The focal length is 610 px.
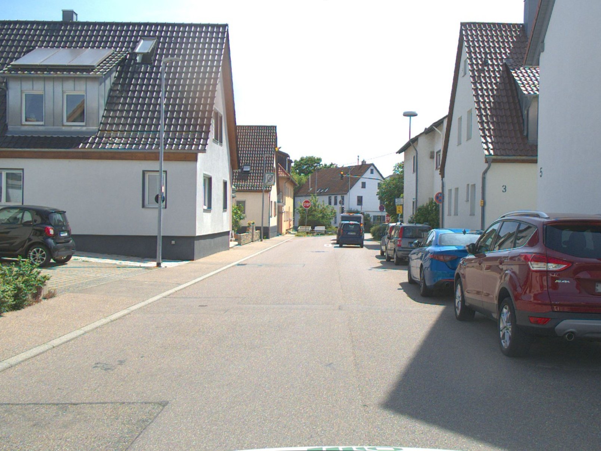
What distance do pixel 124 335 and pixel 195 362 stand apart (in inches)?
85.8

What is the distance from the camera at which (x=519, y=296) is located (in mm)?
6873

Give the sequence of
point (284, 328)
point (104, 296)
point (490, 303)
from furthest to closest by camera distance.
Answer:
point (104, 296), point (284, 328), point (490, 303)

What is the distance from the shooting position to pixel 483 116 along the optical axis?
73.7 feet

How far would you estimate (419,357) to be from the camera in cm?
705

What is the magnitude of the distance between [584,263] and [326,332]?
360 centimetres

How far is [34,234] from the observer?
16.6 metres

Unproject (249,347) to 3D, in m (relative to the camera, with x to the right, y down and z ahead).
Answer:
(-0.63, 1.45, 7.62)

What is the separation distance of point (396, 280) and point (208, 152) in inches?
446

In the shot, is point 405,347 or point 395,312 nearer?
point 405,347

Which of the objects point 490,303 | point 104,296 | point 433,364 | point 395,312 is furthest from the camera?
point 104,296

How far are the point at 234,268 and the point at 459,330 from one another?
1241 centimetres

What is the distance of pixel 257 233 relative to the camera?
144 feet

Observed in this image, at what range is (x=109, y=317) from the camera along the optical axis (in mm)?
9820

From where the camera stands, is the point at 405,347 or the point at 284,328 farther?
the point at 284,328

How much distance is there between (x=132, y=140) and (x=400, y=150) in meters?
25.0

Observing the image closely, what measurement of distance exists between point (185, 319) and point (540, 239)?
223 inches

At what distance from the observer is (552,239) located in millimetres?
6640

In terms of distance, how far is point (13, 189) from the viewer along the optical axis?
26019 millimetres

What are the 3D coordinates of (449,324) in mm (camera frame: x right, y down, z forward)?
(2308, 1473, 9349)

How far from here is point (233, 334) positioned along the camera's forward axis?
334 inches

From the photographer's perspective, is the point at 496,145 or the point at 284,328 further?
the point at 496,145

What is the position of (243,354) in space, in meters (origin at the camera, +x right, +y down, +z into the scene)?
(-0.67, 1.44, 7.17)
